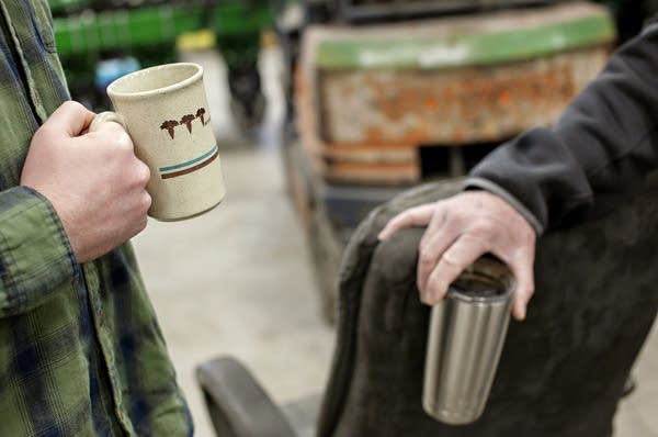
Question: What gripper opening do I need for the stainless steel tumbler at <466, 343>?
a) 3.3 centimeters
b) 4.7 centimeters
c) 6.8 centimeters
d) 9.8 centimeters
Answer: c

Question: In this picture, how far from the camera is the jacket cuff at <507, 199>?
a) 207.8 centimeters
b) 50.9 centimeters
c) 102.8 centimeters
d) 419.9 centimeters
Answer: c

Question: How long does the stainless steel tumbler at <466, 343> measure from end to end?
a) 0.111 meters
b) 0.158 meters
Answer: b

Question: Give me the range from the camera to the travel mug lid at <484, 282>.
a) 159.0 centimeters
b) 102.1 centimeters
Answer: b

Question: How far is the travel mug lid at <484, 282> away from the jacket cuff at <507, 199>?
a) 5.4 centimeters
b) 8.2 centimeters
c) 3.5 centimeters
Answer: b

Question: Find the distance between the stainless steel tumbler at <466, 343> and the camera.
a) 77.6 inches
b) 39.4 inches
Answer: b

